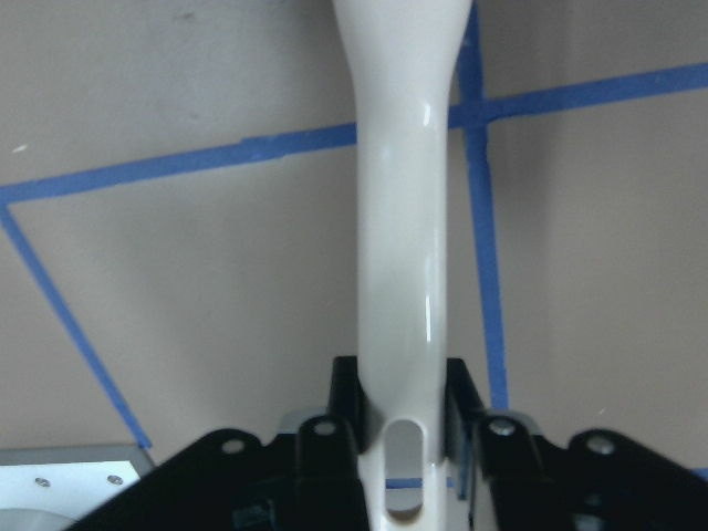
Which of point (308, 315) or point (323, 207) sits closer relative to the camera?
point (323, 207)

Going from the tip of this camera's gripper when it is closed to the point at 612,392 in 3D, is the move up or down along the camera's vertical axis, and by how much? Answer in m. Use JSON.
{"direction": "down", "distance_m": 0.034}

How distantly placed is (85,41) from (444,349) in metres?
0.195

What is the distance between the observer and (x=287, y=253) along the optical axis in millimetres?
263

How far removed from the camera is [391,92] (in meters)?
0.130

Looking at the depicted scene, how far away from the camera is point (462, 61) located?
0.206 m

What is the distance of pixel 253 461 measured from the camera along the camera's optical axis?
10.4 centimetres

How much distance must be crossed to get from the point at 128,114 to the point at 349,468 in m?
0.203

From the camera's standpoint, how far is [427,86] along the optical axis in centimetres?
13.1

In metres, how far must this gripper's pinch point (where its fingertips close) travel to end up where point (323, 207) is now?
0.113

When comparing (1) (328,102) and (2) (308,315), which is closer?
(1) (328,102)

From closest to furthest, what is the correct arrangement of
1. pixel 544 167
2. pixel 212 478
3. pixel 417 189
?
pixel 212 478
pixel 417 189
pixel 544 167

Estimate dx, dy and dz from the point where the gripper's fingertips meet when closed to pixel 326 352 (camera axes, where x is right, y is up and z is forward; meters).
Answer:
(-0.032, -0.012, 0.137)

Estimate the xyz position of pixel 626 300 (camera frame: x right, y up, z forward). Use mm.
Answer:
(132, -18, 259)

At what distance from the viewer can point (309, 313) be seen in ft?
0.926

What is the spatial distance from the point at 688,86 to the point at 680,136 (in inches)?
0.80

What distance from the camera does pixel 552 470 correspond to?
0.087m

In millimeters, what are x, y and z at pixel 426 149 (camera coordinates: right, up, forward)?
(16, 29, 133)

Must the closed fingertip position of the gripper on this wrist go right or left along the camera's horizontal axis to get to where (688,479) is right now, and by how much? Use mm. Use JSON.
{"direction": "right", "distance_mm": 47}

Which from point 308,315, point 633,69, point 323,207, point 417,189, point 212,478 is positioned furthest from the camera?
point 308,315

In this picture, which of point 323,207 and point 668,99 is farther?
point 323,207

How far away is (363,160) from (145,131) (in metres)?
0.142

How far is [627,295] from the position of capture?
0.843ft

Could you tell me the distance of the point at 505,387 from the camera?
29.8 cm

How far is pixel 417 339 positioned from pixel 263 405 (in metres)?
0.215

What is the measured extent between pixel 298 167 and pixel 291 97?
3.1 centimetres

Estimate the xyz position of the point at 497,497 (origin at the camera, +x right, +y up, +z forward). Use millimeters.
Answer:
(23, -40, 88)
